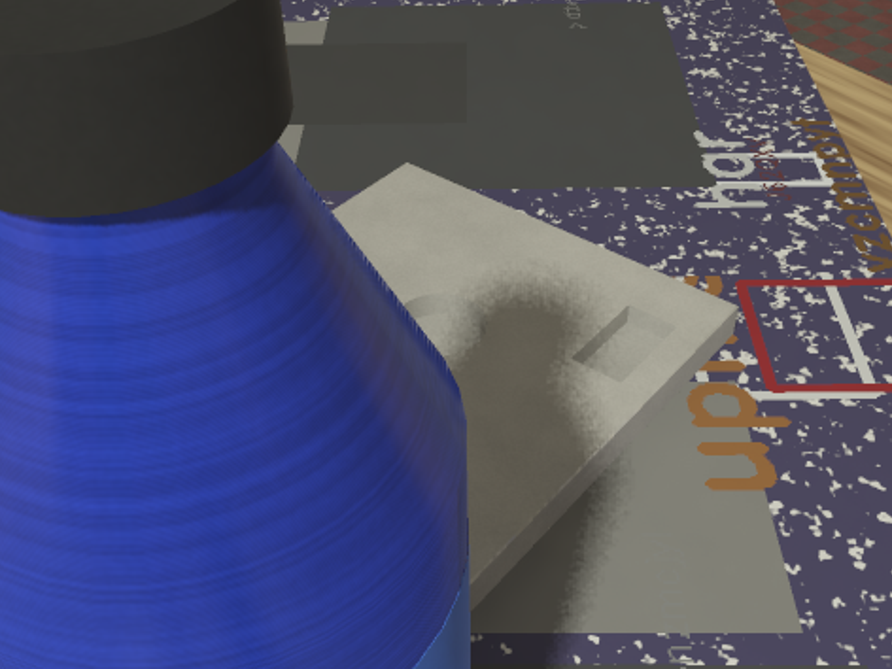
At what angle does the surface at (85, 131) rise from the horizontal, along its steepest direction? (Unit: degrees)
90°
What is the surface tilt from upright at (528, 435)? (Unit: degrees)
90°
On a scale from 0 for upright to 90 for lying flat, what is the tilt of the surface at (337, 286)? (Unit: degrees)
26°
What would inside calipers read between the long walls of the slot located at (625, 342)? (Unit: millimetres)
15 millimetres
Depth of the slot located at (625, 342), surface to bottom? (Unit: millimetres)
6 millimetres
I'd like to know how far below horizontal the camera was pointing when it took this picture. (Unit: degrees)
41°
